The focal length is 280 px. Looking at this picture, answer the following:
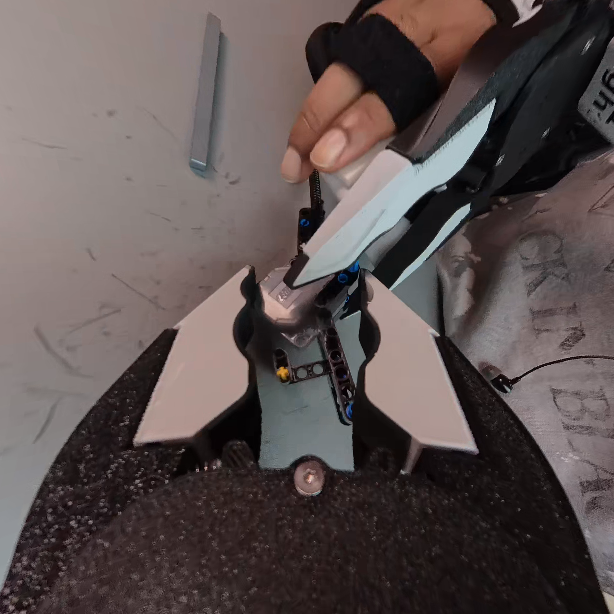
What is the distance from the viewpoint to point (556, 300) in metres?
0.21

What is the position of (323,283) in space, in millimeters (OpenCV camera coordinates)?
(8, -12, 137)

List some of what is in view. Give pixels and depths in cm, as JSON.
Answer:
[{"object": "long grey beam", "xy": [206, 91], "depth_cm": 16.3}, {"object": "Lego assembly", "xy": [284, 309], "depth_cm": 13.3}]

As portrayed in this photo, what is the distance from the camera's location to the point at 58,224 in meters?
0.12

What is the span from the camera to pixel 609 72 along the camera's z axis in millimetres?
114

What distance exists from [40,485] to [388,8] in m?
0.23

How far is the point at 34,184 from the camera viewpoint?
0.379ft

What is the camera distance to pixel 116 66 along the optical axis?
14.4 cm

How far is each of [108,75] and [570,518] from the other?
237 millimetres

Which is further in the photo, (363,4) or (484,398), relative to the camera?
(363,4)

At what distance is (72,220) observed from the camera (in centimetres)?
12.1

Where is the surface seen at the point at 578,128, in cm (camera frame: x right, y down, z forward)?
(14.0, -9.2, 14.0)

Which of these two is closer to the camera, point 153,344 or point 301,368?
point 153,344

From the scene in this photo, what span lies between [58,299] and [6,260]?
2.2cm

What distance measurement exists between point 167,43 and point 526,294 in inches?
12.03

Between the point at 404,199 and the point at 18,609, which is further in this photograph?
the point at 404,199

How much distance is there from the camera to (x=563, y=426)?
0.20m

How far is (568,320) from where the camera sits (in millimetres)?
200
